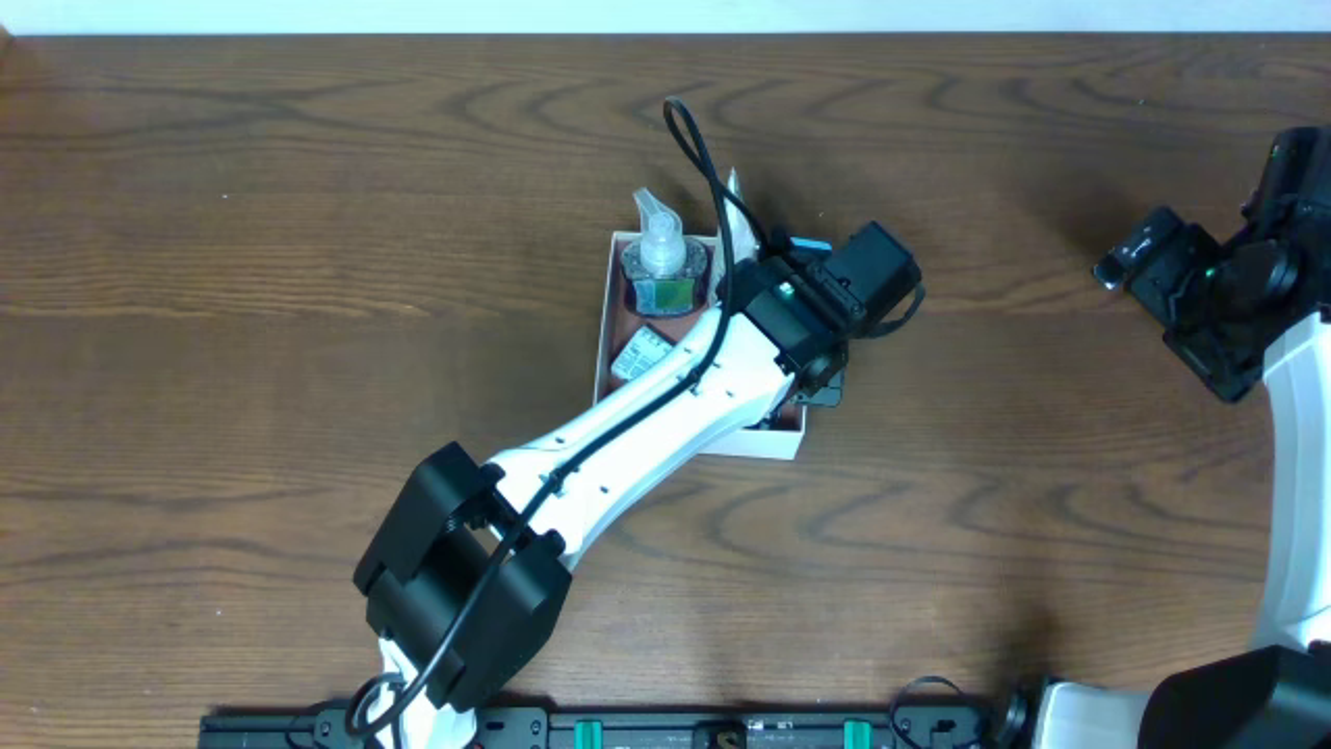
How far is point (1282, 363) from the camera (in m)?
0.494
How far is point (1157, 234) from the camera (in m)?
0.684
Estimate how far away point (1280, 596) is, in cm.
44.3
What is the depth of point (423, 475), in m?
0.450
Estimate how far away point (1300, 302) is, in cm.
48.5
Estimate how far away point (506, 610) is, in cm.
43.7
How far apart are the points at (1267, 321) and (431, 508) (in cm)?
45.2
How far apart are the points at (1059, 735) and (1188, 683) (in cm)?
21.3
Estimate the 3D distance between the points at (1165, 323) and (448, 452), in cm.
50.7
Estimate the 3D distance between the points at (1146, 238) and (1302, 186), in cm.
13.4
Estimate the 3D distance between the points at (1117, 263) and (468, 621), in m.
0.526
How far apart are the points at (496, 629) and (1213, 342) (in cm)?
51.0
